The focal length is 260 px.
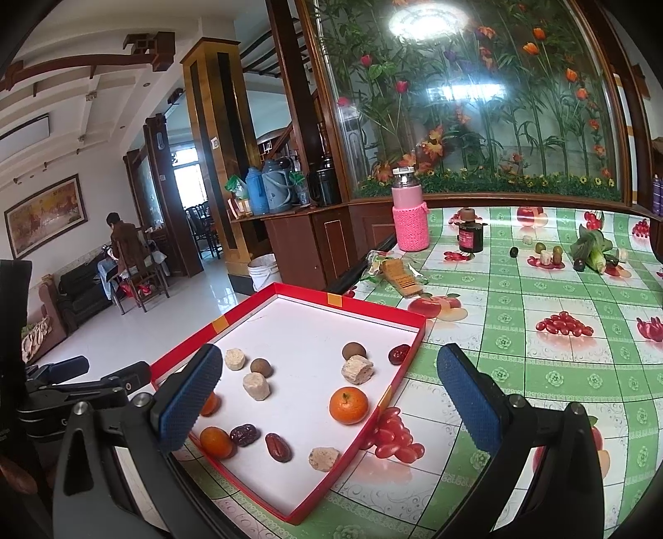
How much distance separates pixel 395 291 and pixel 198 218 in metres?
4.275

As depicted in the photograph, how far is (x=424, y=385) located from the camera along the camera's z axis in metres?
0.228

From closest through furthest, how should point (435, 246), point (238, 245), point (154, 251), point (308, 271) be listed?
1. point (435, 246)
2. point (308, 271)
3. point (238, 245)
4. point (154, 251)

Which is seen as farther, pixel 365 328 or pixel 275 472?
pixel 365 328

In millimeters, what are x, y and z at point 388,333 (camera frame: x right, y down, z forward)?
(75, 75, 310)

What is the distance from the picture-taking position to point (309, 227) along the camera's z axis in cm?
155.4

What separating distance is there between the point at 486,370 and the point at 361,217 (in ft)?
4.527

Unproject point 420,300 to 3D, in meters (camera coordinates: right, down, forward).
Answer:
(0.141, 0.041, 0.373)

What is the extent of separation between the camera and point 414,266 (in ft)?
1.586

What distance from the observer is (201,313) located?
2191mm

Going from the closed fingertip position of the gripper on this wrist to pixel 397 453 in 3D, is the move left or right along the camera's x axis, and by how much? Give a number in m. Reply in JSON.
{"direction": "right", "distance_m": 0.055}

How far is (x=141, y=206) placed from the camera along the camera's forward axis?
141.48 inches

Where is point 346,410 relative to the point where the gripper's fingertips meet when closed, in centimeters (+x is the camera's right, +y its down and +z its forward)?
(1.4, 7.7, 6.1)

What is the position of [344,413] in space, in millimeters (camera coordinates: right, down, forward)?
(14, 116, 190)

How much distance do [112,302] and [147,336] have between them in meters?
2.020

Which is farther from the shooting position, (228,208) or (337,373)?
(228,208)

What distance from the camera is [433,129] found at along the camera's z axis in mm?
1131

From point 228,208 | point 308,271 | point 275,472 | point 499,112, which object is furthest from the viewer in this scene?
point 228,208

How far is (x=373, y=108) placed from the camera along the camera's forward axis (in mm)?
1252

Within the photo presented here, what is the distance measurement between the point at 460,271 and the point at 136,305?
372.6 cm

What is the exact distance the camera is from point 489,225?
556 millimetres

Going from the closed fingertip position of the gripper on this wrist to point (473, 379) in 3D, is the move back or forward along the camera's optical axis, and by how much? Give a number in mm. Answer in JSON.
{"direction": "back", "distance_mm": 56}

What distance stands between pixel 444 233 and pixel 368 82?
1161 mm

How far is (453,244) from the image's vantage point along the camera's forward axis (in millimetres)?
546

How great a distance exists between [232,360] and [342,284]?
0.247m

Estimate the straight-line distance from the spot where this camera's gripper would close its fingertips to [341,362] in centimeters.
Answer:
16.0

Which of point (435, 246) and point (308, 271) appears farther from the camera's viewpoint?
point (308, 271)
